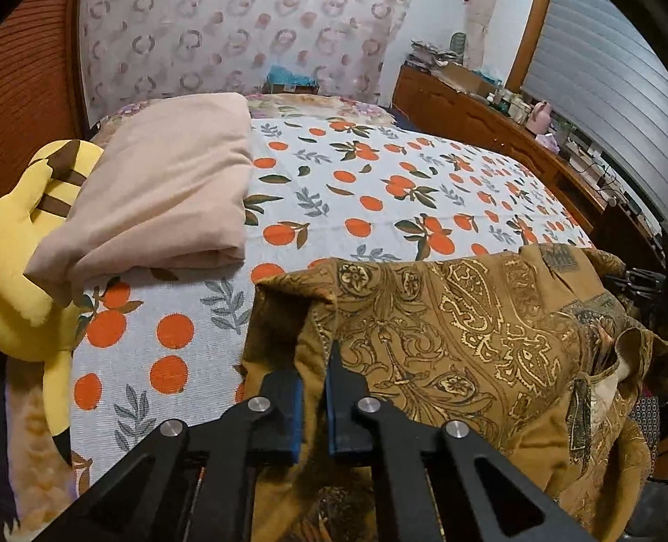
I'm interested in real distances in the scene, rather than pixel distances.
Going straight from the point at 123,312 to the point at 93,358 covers 0.031 m.
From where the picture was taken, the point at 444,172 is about 0.306 m away.
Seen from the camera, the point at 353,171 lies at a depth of 0.256 m.
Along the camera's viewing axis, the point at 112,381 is 0.097 m out.
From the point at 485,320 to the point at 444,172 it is 0.206 m.
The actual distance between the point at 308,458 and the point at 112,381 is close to 0.097 m.
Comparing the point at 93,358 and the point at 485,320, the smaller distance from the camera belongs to the point at 93,358.
